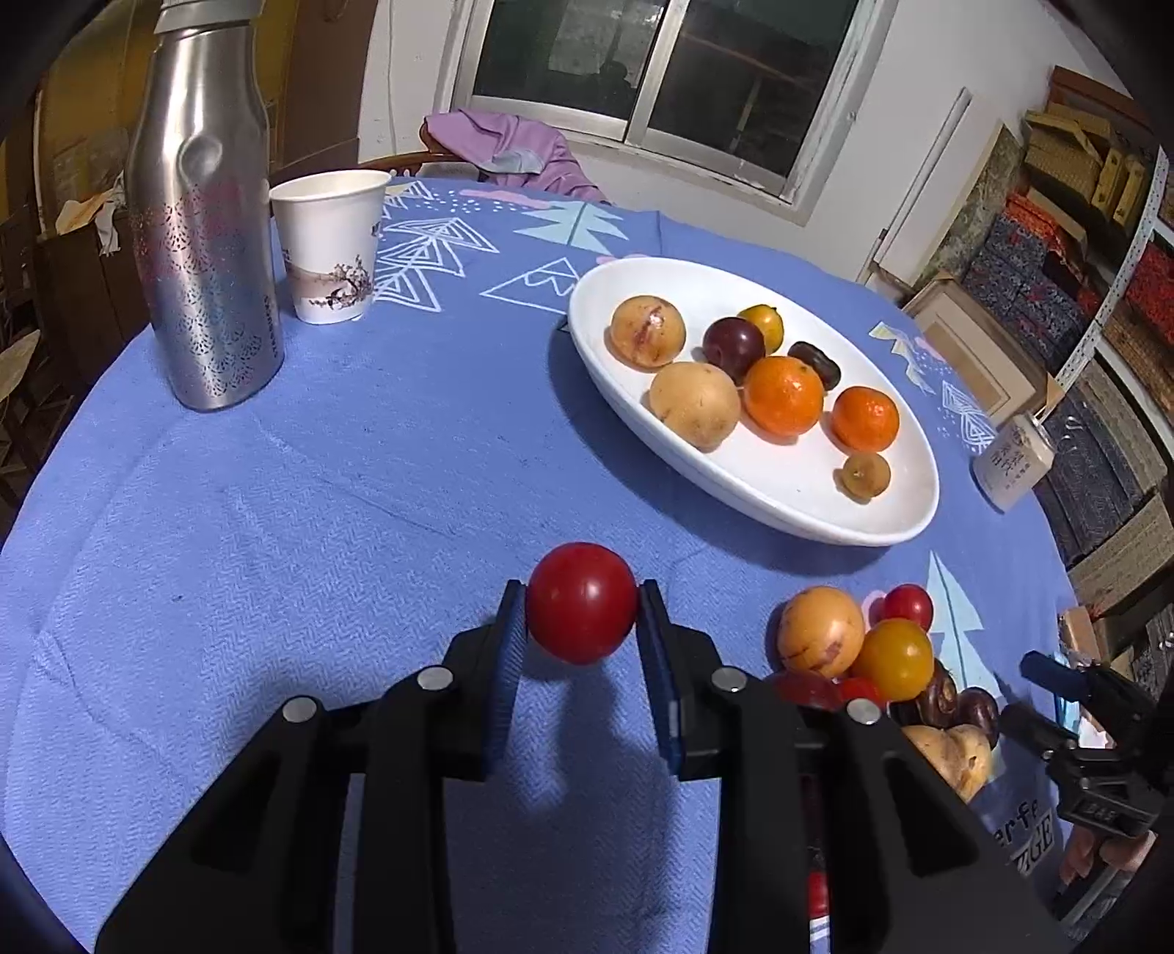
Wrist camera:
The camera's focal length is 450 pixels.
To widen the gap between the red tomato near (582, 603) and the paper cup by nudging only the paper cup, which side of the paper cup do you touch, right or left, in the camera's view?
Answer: right
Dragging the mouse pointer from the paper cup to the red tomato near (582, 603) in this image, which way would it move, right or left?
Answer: right
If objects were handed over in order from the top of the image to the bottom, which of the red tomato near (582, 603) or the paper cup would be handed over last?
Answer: the red tomato
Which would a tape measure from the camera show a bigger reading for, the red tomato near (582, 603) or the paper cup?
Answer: the paper cup
